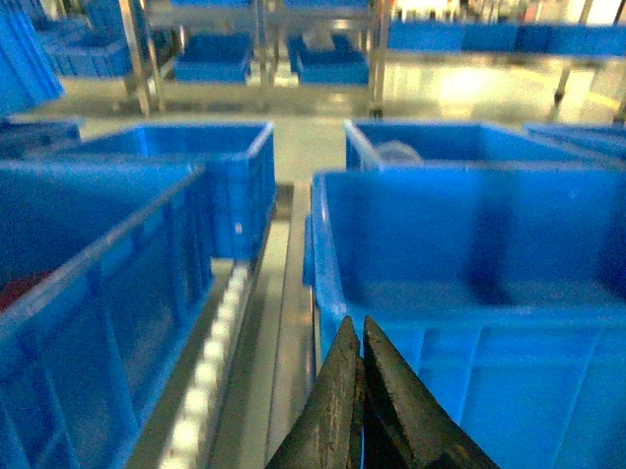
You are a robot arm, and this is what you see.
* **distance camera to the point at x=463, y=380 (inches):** 8.2
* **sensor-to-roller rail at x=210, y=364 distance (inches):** 16.5
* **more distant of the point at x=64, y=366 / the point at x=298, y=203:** point at x=298, y=203
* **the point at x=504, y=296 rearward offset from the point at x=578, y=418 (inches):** 11.6
